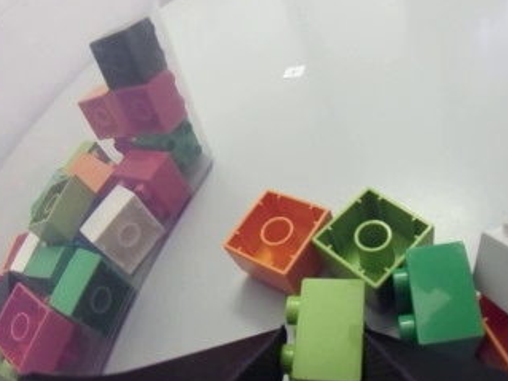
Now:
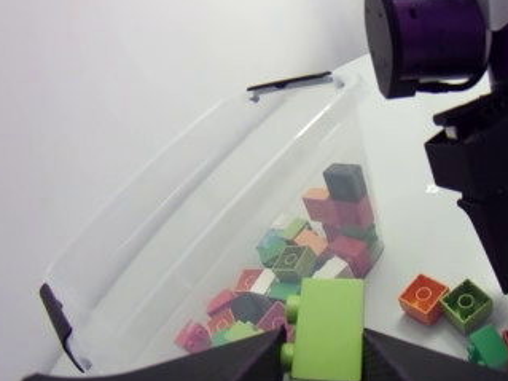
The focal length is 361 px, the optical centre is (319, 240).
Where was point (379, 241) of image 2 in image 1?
[204, 153]
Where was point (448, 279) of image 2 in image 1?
[328, 200]
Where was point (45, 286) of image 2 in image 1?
out of view
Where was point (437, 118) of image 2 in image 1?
out of view
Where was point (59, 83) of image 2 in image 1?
out of view
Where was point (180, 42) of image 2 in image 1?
out of view
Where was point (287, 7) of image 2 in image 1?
out of view
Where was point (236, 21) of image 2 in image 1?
out of view
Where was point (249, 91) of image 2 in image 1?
out of view
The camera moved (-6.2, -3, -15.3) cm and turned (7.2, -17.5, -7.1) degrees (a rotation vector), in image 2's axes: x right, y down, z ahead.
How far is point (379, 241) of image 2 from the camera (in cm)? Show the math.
In image 1: (204, 153)
Lens distortion: too large to triangulate
Estimated depth ≈ 36.2 cm
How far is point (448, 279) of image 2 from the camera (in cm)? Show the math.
In image 1: (328, 200)
Lens distortion: too large to triangulate
Estimated depth ≈ 31.5 cm
